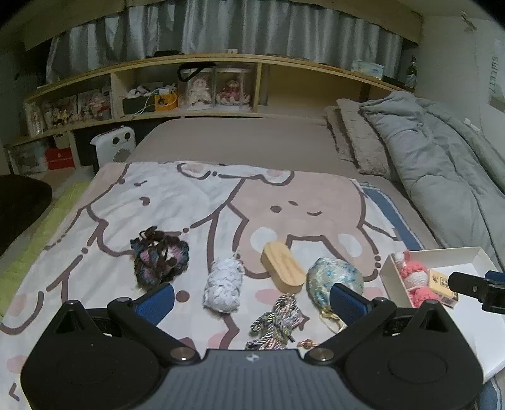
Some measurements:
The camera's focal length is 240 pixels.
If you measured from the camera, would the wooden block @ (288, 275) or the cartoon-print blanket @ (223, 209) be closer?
The wooden block.
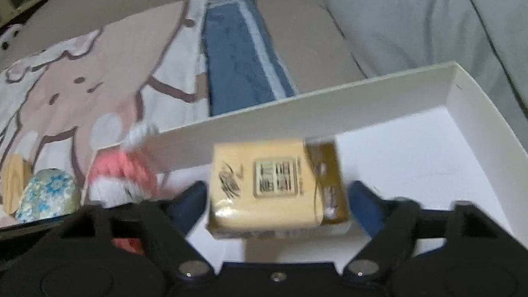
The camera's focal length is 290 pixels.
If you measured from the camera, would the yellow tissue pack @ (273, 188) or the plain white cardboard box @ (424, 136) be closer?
The yellow tissue pack.
